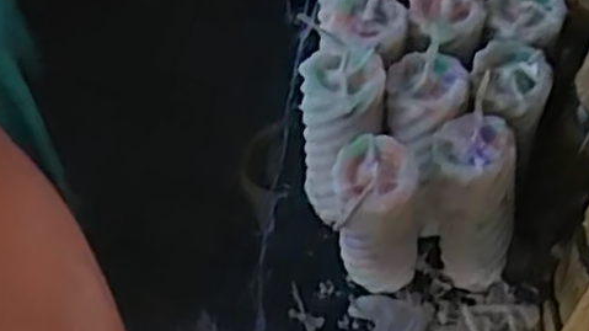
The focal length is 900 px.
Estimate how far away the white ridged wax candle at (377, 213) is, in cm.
60.3
